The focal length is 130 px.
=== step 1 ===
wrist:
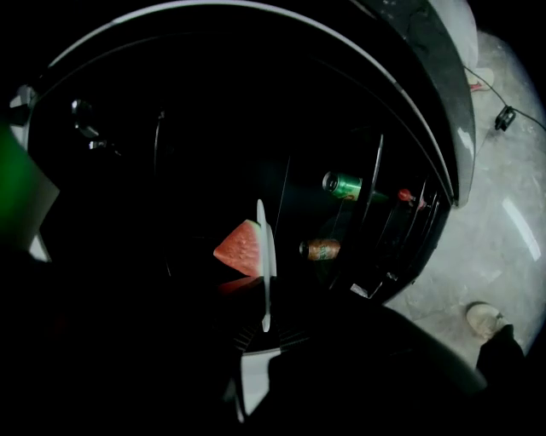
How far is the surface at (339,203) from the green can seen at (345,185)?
approximately 10.6 cm
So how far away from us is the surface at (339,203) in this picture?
approximately 33.9 cm
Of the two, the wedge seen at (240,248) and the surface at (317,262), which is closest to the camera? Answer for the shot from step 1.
the wedge seen at (240,248)
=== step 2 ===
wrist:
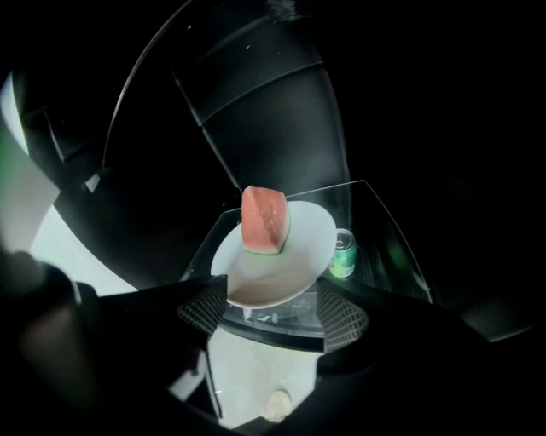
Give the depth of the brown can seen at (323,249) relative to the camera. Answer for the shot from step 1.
approximately 32.7 cm
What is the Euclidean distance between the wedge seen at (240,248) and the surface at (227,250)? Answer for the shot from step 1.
approximately 1.6 cm
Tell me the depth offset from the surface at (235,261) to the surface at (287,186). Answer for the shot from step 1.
approximately 17.5 cm
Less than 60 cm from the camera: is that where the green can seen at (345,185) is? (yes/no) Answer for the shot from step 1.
yes
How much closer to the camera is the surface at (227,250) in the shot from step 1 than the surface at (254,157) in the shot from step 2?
11.4 cm
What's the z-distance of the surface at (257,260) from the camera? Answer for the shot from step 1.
approximately 13.2 cm
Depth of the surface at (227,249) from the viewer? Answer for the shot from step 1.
approximately 13.9 cm
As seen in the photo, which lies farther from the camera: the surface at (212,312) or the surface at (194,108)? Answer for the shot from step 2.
the surface at (194,108)
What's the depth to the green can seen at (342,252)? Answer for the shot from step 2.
approximately 20.3 cm
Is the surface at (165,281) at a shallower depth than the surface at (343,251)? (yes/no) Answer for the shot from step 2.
yes
